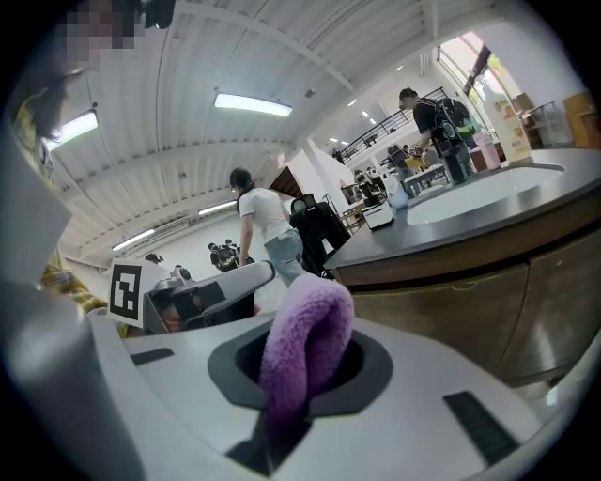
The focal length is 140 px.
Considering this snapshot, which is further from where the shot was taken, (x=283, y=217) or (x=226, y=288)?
(x=283, y=217)

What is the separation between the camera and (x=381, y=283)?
27.0 centimetres

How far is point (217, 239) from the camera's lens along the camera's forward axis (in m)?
4.350

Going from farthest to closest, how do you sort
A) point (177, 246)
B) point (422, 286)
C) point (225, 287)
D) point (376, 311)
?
point (177, 246) > point (376, 311) > point (422, 286) > point (225, 287)

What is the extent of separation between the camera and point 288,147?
3098mm

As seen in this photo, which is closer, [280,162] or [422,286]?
[422,286]

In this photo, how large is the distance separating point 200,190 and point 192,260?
2.236 metres

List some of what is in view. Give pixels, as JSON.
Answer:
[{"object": "cloth", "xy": [306, 343]}]

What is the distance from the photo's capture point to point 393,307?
26.3 centimetres

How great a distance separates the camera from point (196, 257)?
3.875 meters

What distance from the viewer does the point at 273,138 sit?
2691 millimetres

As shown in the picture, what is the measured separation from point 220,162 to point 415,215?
3.376m

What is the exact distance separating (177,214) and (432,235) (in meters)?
4.826

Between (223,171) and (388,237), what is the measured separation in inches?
144.75

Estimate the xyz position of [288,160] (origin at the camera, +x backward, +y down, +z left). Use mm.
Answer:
(-3513, -2192, 379)

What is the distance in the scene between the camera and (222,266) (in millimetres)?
2936

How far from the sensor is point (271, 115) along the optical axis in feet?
6.558

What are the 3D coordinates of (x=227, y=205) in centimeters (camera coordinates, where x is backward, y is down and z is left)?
(-383.5, -106.8, 221.2)
